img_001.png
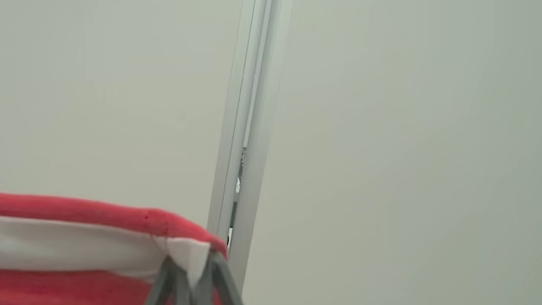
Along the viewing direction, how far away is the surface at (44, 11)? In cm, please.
71.6 centimeters
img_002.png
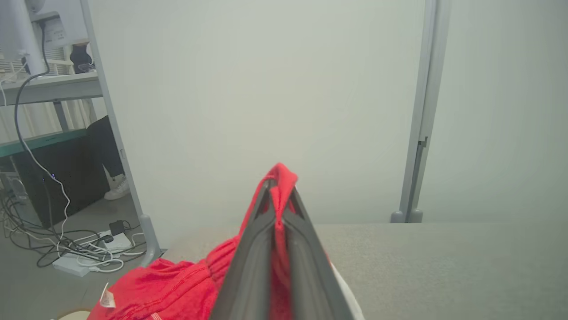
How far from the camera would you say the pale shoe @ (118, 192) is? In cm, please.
159.6 centimeters
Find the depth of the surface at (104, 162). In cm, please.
147.6 centimeters
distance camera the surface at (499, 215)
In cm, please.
76.5 centimeters
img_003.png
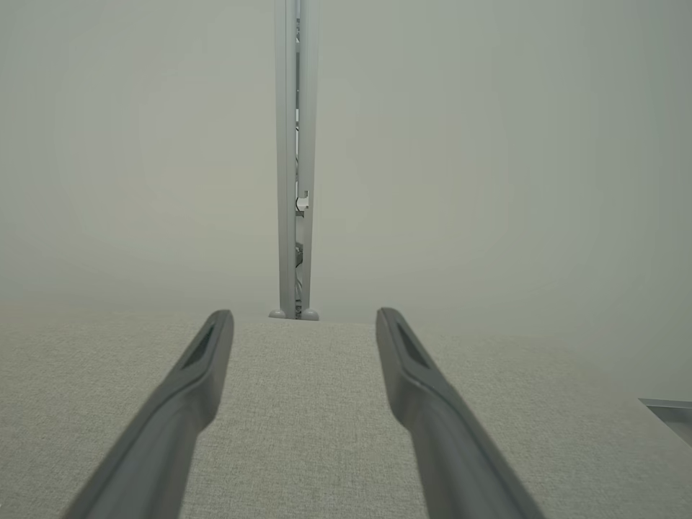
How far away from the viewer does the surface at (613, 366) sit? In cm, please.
83.3 centimeters
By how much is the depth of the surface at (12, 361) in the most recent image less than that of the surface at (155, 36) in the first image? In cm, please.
38.9 centimeters
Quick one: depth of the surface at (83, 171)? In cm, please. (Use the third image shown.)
68.4 centimeters
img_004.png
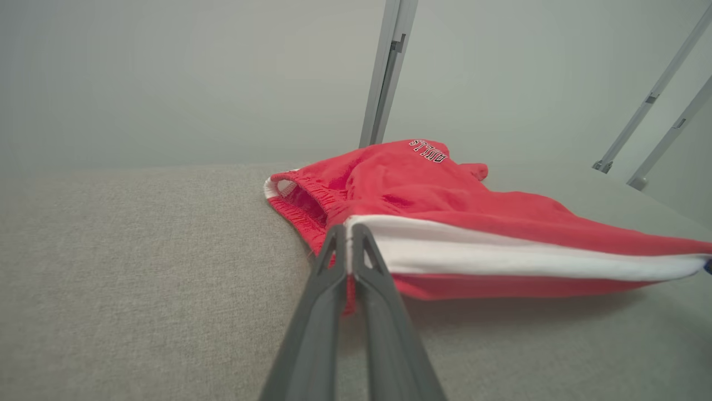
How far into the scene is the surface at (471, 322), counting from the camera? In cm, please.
18.2 centimeters
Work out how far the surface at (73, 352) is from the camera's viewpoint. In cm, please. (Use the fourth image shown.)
13.0 centimeters
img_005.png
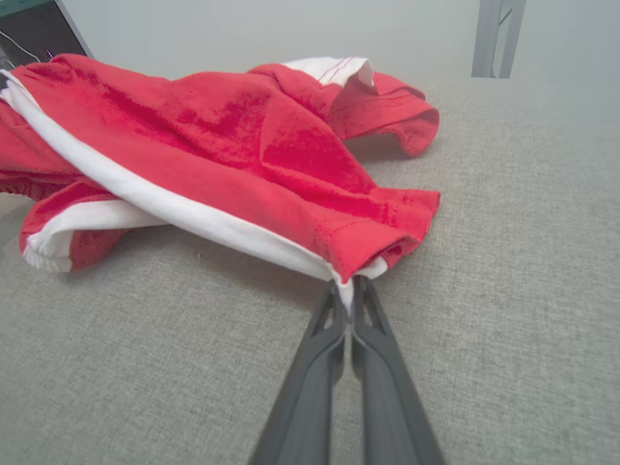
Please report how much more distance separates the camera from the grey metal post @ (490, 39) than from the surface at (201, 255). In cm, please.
35.1 centimeters
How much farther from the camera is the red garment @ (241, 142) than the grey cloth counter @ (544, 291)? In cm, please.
5.7 centimeters
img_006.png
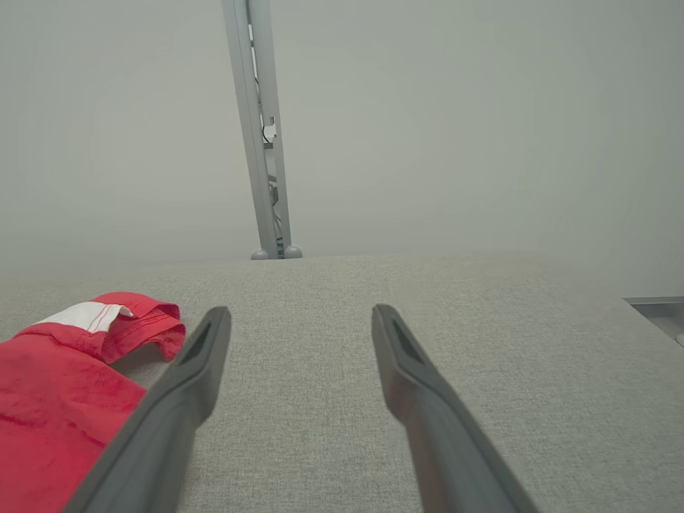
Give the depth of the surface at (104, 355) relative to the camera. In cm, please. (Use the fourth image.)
13.2 centimeters
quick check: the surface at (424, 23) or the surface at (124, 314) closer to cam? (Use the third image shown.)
the surface at (124, 314)
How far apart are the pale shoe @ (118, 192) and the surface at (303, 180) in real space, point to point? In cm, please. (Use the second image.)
156.3 centimeters
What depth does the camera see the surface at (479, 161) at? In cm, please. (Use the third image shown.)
70.7 centimeters
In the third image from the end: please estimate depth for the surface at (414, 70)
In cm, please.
61.7 centimeters
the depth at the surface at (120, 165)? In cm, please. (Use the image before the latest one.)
16.9 centimeters
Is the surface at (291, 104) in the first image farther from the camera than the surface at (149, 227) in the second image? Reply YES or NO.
NO
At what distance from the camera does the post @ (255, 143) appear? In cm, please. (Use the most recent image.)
66.7 centimeters
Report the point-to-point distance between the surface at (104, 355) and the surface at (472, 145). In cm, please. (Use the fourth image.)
86.5 centimeters
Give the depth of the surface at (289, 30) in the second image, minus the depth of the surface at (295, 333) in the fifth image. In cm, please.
47.6 centimeters
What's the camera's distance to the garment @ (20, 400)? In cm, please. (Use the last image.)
18.9 centimeters
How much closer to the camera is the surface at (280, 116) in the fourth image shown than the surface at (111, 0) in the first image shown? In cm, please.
14.7 centimeters
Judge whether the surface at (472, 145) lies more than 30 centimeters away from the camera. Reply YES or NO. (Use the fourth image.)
YES
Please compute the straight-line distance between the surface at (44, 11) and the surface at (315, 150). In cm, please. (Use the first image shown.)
51.5 centimeters
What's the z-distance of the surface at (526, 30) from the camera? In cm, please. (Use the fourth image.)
63.2 centimeters
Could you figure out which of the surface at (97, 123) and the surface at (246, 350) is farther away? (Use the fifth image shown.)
the surface at (97, 123)
